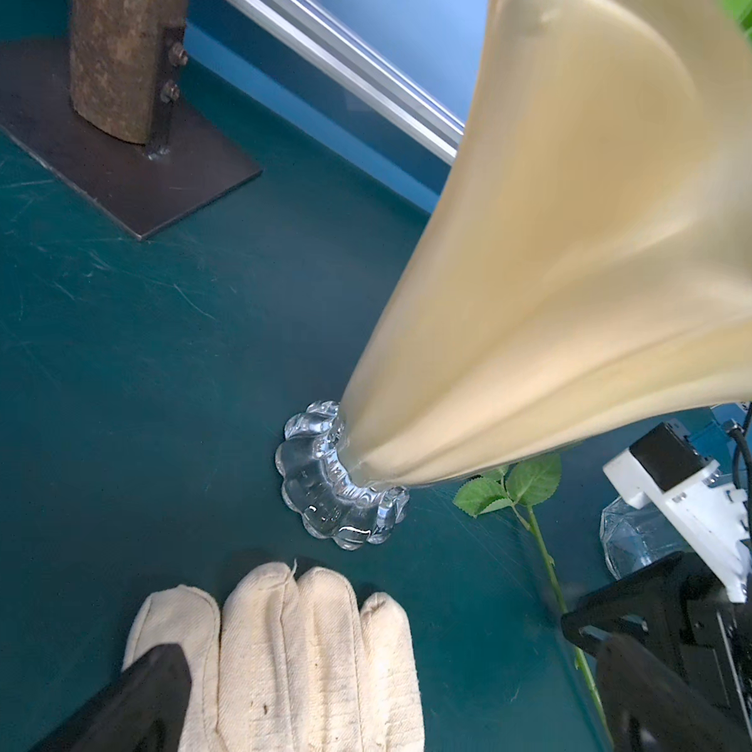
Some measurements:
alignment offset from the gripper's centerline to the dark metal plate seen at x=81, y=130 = 0.194 m to the left, 0.111 m up
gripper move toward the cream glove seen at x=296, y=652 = 0.044 m to the left, 0.090 m down, 0.059 m forward
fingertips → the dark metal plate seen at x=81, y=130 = 0.328 m
